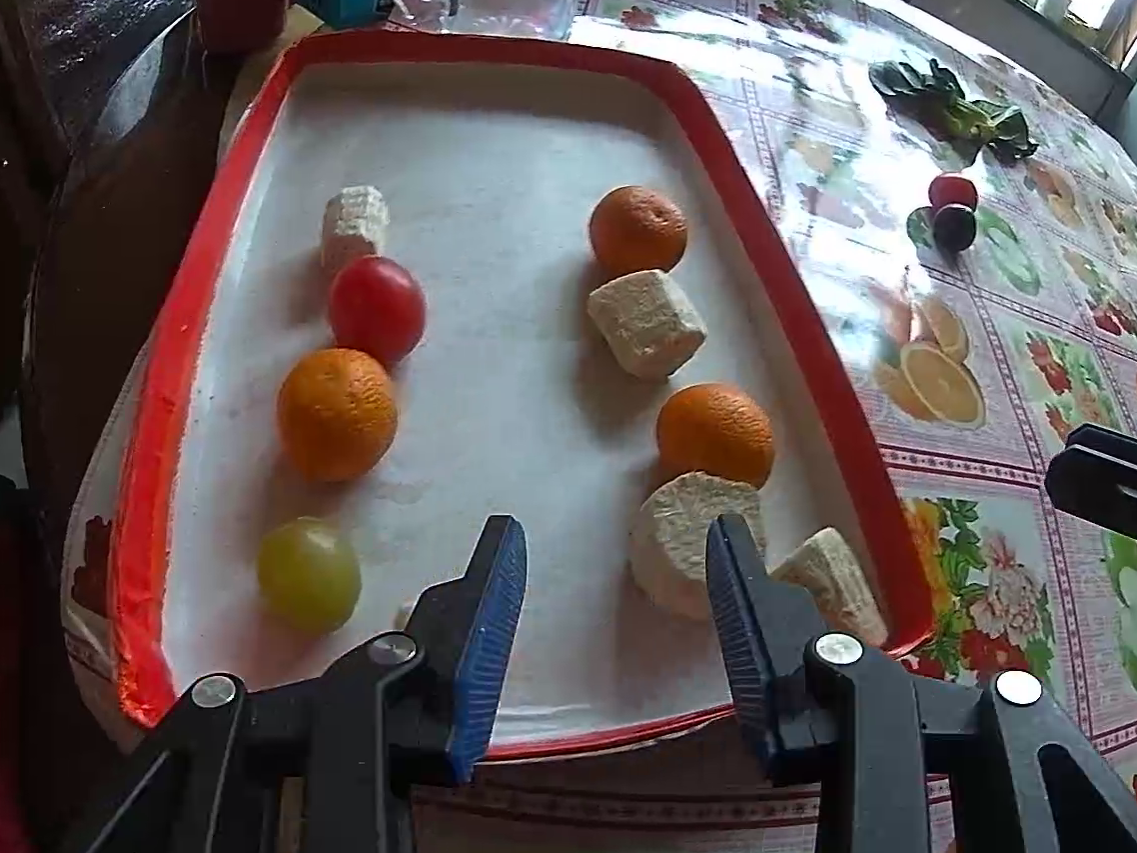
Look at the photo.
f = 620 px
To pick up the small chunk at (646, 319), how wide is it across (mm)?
Maybe 29mm.
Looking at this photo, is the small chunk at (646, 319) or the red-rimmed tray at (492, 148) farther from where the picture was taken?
I'd go with the red-rimmed tray.
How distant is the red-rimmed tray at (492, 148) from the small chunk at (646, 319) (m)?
I'd say 0.129m.
